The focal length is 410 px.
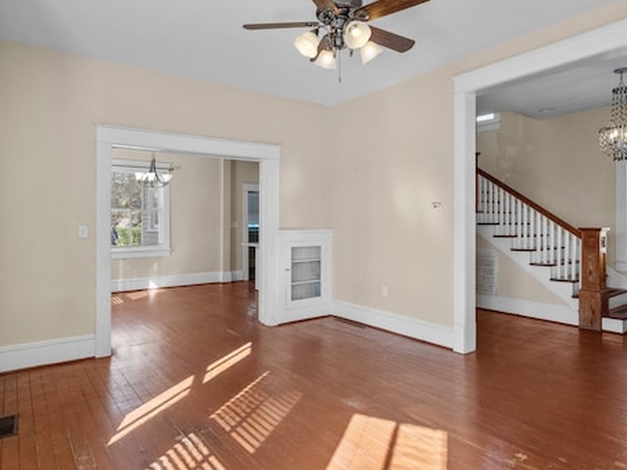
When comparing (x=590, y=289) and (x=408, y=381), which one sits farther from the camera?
(x=590, y=289)

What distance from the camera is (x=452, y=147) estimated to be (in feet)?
13.8

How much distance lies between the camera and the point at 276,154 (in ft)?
17.2

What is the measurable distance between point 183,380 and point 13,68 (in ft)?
10.3

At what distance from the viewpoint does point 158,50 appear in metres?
3.88

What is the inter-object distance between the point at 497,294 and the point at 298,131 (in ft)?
12.5

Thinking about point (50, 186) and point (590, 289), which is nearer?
point (50, 186)

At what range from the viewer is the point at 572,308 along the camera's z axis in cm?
537

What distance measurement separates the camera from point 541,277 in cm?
567

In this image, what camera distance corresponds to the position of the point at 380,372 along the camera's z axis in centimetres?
369

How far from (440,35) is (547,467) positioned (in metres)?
3.28

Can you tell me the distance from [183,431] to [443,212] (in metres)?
3.13

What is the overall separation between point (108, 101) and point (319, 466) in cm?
381

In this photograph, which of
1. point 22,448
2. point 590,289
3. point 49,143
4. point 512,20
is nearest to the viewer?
point 22,448

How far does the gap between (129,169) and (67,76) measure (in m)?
4.21

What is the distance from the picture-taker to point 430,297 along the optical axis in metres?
4.52

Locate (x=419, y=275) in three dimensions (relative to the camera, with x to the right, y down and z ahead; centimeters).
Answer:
(120, 45, 465)

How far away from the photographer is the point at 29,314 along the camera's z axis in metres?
3.83

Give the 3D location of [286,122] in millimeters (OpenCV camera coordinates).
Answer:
(-347, -1467, 5357)

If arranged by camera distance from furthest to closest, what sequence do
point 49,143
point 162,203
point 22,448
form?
point 162,203, point 49,143, point 22,448

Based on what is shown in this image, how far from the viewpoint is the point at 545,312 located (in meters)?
5.63

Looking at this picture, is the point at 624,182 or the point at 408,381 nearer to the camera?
the point at 408,381

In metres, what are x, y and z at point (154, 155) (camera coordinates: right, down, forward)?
(-3.08, -1.55, 8.09)
